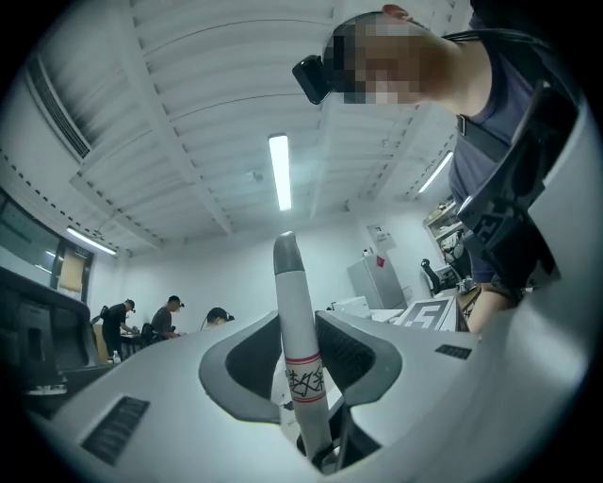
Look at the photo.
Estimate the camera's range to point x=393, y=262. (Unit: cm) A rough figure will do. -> 246cm.
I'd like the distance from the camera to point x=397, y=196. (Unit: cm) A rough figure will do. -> 340cm.
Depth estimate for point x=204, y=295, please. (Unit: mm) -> 2237mm.
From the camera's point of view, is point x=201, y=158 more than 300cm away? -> Nope.
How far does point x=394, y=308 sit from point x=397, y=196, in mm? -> 3066mm.
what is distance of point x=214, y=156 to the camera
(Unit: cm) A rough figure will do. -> 150cm.
